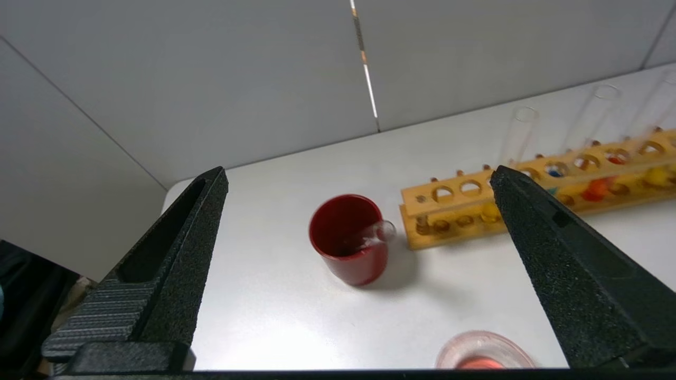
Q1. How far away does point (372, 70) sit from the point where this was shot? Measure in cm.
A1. 47.4 centimeters

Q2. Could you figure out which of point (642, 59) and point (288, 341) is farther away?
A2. point (642, 59)

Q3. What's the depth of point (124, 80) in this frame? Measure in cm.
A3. 46.3 centimeters

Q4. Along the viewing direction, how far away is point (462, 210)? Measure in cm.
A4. 42.9 centimeters

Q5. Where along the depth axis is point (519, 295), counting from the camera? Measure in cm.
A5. 36.9 centimeters

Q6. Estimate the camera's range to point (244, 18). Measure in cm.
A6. 40.7 centimeters

